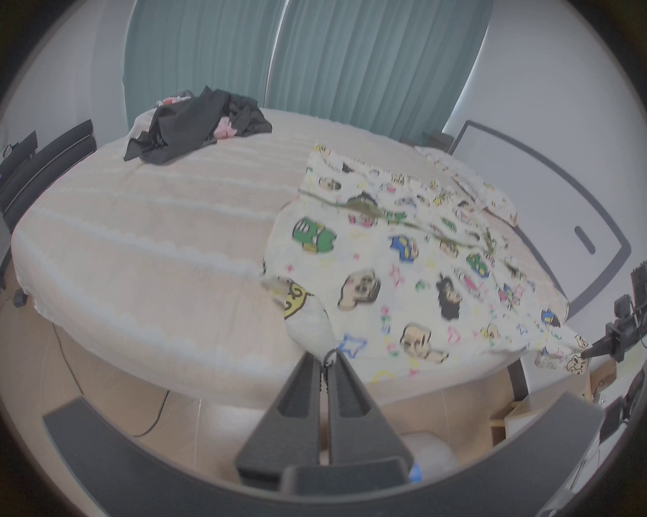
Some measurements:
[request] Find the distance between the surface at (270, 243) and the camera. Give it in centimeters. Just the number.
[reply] 17.2
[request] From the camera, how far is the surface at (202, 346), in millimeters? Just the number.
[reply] 102
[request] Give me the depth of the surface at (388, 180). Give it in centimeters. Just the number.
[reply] 38.9
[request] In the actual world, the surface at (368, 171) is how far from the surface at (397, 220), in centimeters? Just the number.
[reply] 19.1
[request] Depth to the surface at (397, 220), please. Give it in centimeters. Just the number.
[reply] 26.2
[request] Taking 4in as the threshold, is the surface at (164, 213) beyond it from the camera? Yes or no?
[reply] Yes.
